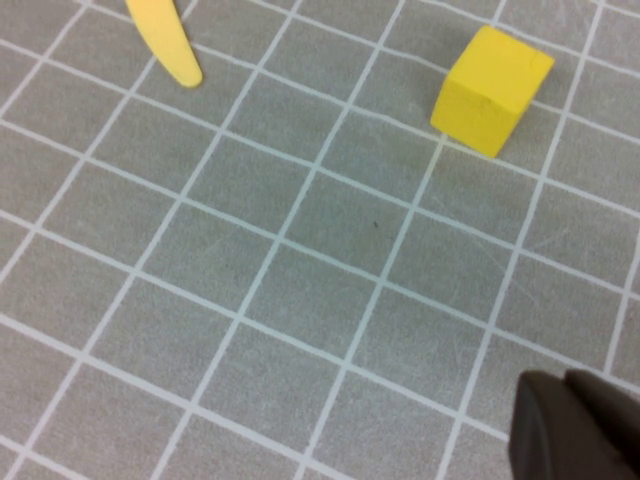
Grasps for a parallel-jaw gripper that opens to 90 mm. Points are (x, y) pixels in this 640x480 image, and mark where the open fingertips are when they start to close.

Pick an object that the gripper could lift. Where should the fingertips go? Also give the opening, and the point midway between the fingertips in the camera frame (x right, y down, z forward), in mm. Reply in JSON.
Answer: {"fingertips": [[430, 76], [539, 135]], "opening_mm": 58, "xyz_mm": [78, -70, 286]}

